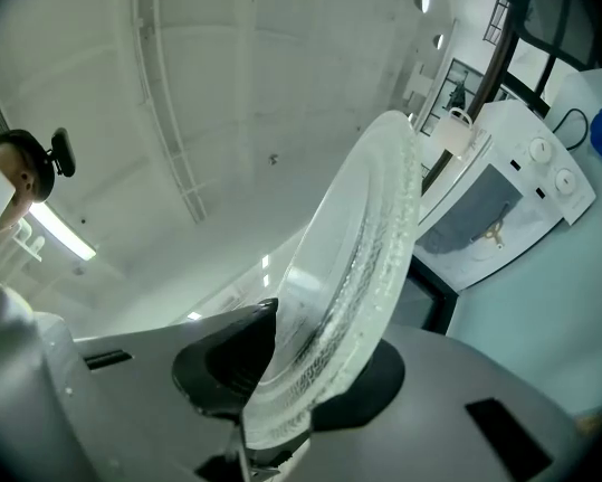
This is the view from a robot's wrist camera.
From the camera, how far is the spot at [151, 211], in cm?
Answer: Roughly 197 cm.
Let me check the distance from the spot at [160, 256] to the spot at [182, 285]. Answer in cm.
Answer: Roughly 67 cm.
what depth is the spot at [182, 285] at
Answer in cm.
Answer: Roughly 245 cm.
I need the actual distance from the spot at [197, 179] to the spot at [191, 136], not the on-screen one. Answer in cm.
Answer: Roughly 67 cm.
